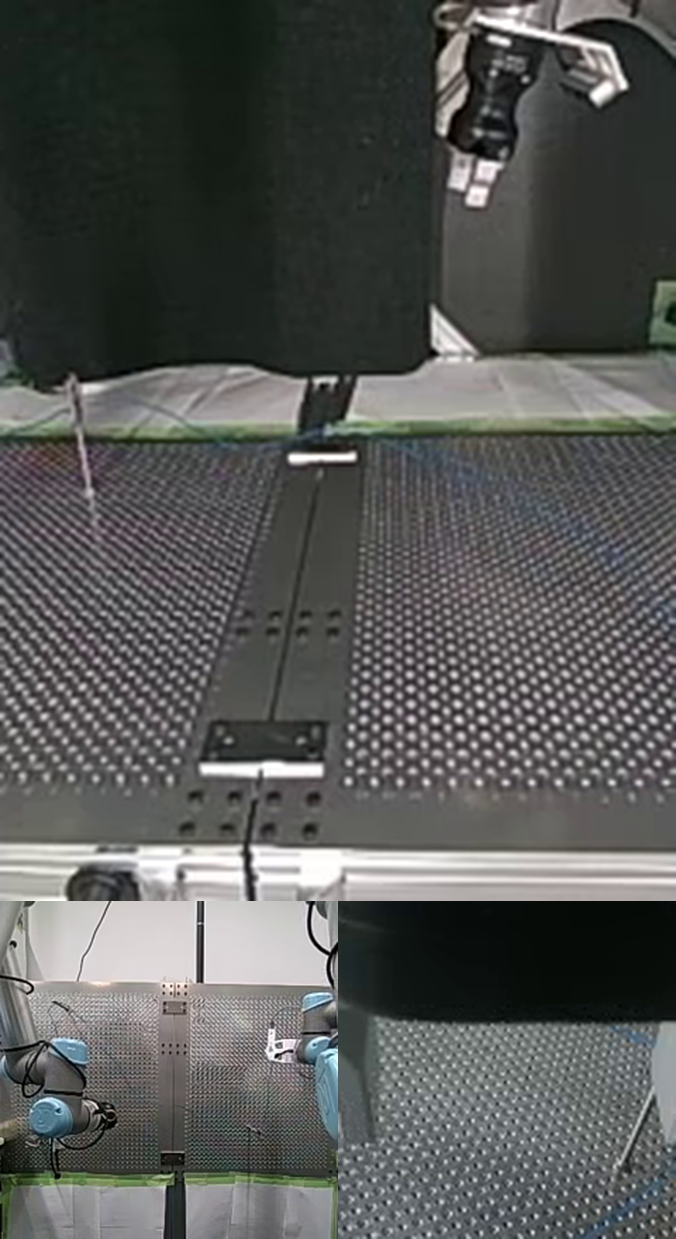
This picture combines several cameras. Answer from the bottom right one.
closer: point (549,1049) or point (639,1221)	point (639,1221)
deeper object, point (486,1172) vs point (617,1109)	point (617,1109)
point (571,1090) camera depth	34.2 inches
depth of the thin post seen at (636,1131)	30.9 inches
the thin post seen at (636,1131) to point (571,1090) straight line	4.1 inches
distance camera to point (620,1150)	31.7 inches
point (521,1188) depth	28.6 inches
